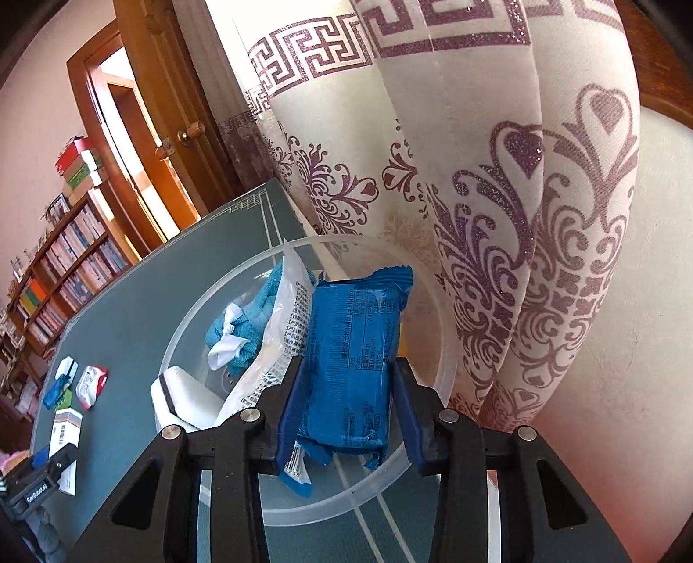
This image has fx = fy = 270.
From the camera's viewpoint, the farther of the spot at x=288, y=169 and the spot at x=481, y=241 is the spot at x=288, y=169.
Between the spot at x=279, y=163 and the spot at x=421, y=68, the more distant from the lens is the spot at x=279, y=163.
In this image, the depth of the spot at x=274, y=226 is roughly 37 cm.
The z-distance from the camera to the spot at x=168, y=329 is 28 cm.
The range from the camera to the spot at x=554, y=222 is 7 cm.
In the real scene, the spot at x=274, y=226 and the spot at x=421, y=68 are separated by 34 cm, point to point.
